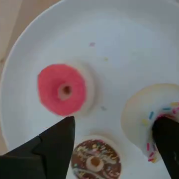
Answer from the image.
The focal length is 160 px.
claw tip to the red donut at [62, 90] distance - 2 inches
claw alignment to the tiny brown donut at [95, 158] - 0 inches to the left and 2 inches down
